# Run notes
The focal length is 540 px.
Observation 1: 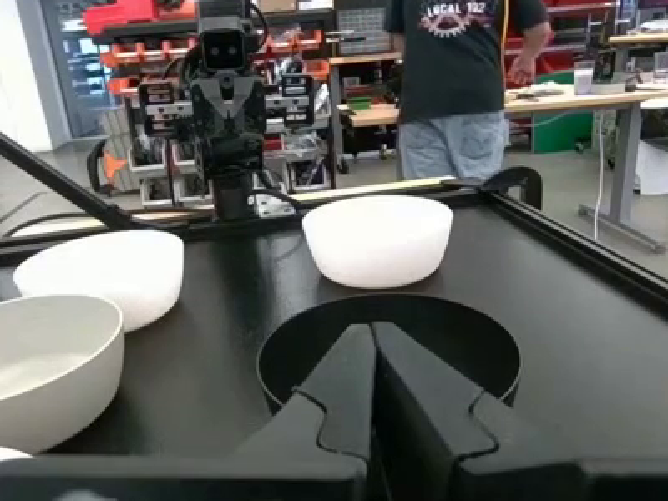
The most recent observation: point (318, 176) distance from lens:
2.43 m.
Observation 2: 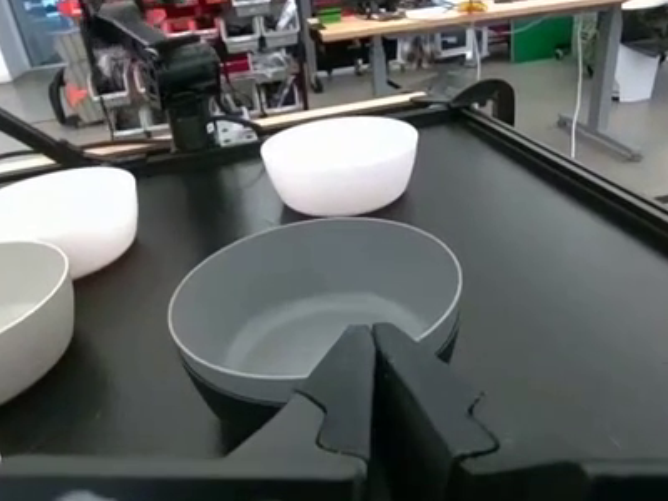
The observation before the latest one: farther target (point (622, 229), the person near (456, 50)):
Point (622, 229).
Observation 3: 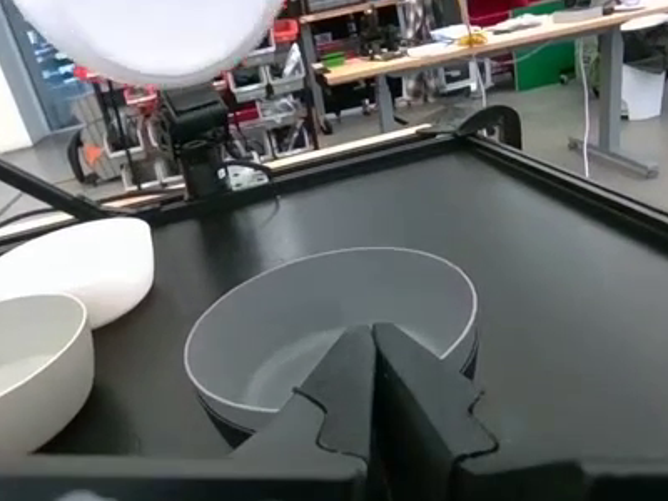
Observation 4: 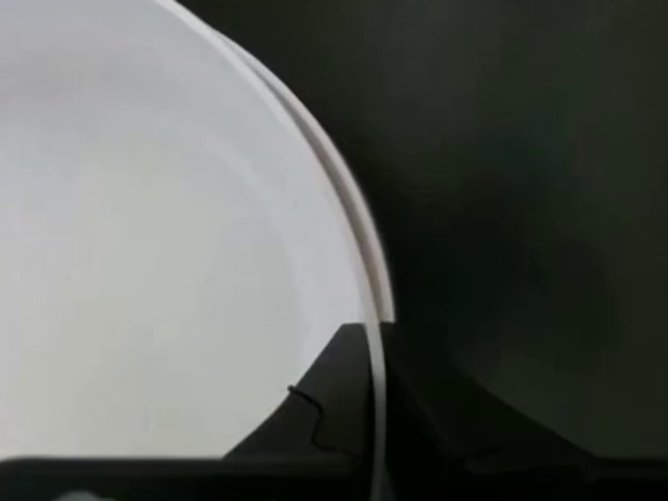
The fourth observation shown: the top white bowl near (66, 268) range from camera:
0.15 m.
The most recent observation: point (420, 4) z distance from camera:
0.18 m.
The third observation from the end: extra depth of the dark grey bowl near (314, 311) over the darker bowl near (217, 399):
0.11 m.
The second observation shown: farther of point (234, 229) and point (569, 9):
Point (569, 9).
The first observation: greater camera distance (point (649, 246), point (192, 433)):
Point (649, 246).
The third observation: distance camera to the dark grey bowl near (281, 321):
0.35 m.
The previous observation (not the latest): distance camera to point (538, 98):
4.21 m.
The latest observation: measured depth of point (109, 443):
0.15 m.
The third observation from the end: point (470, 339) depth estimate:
0.36 m.
